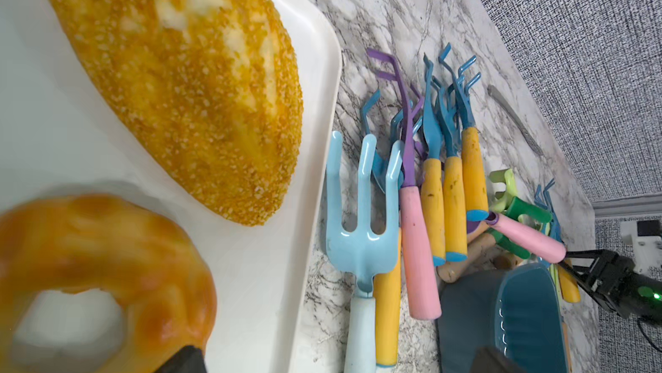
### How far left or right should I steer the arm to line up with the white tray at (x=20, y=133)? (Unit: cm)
13.1 cm to the left

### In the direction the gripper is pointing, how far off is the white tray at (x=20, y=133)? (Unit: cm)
approximately 5.6 cm

